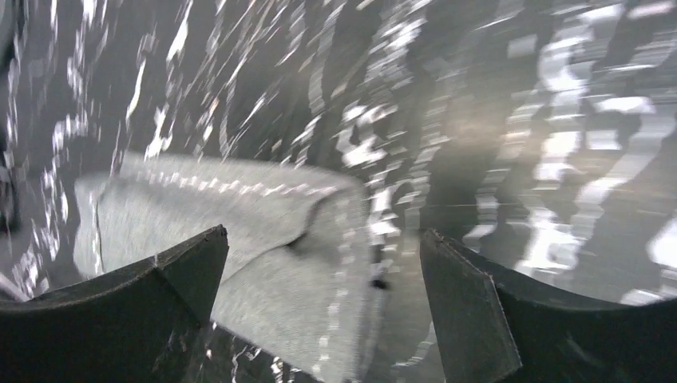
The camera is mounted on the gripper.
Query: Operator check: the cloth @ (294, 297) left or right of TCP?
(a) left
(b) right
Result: a
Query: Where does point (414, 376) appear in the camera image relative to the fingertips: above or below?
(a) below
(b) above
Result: a
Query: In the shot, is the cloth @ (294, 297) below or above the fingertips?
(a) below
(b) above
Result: a
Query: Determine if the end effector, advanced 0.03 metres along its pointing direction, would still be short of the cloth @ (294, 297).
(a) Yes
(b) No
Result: b
